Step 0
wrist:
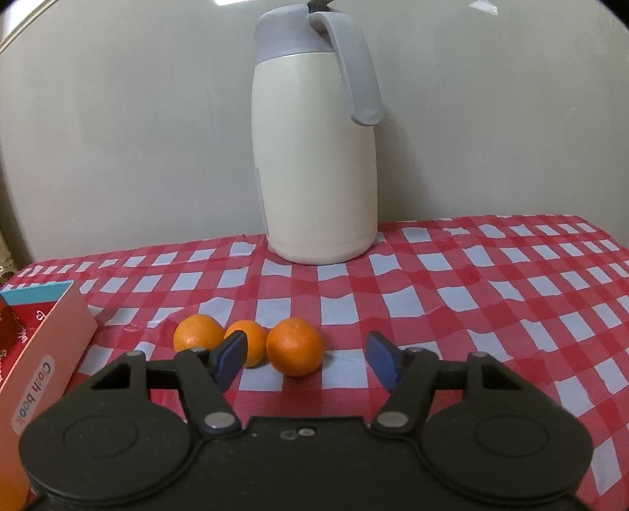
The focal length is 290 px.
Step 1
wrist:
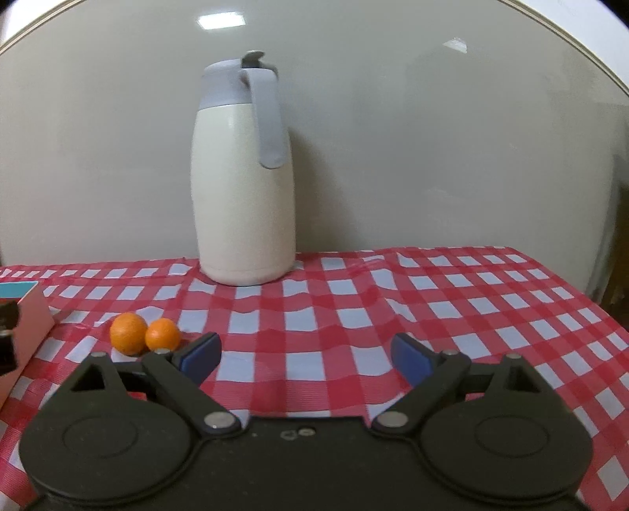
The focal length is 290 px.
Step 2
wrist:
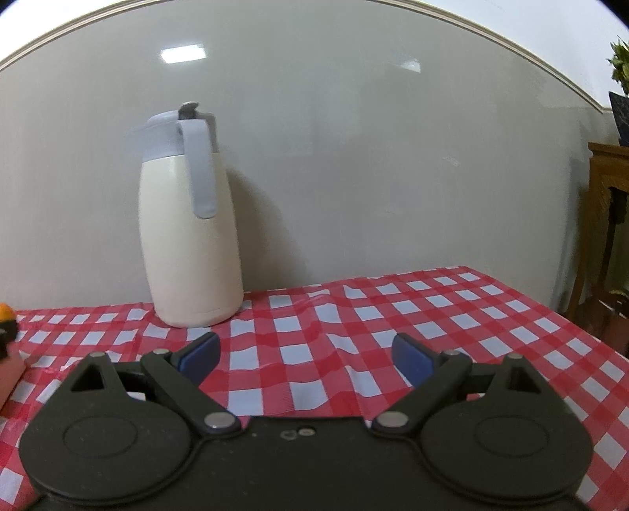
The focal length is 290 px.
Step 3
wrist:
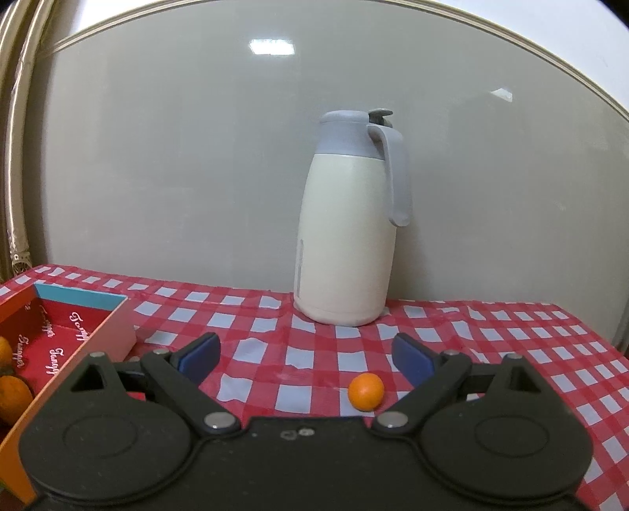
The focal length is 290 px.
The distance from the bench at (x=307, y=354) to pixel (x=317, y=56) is 43.8 cm.
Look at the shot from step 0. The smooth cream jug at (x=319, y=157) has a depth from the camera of 24.5 cm.
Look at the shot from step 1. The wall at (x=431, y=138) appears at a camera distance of 40.9 cm.
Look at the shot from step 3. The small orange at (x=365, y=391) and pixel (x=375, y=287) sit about 16.3 cm from each other.
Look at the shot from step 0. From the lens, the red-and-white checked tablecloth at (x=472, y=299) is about 22.6 cm away.
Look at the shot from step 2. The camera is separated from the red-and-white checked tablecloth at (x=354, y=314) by 36.5 cm.
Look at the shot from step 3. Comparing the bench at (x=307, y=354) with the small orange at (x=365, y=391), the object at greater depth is the bench.
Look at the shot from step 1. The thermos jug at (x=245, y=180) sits 29.2 cm from the camera.
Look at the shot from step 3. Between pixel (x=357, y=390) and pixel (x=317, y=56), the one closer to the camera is pixel (x=357, y=390).
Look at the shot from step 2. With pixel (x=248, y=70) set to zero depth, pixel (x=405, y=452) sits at -32.8 cm.
